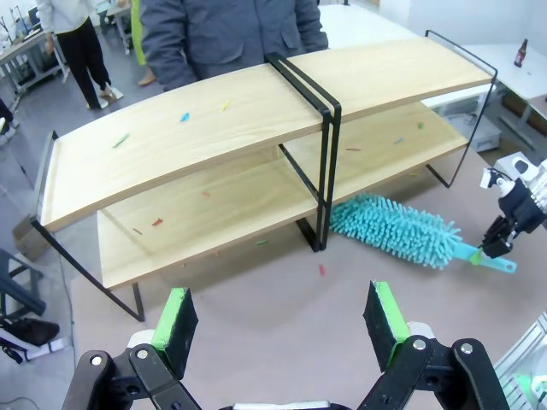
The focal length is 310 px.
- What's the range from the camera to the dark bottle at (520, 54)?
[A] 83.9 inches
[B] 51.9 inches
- [B]
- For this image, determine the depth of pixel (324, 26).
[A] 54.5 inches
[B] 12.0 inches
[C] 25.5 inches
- [A]
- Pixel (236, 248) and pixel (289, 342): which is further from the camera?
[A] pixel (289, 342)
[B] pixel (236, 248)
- [B]
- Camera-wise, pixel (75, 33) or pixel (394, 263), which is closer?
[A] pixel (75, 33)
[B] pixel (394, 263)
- [B]
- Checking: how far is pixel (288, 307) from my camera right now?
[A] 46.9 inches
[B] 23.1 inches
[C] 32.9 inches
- [B]
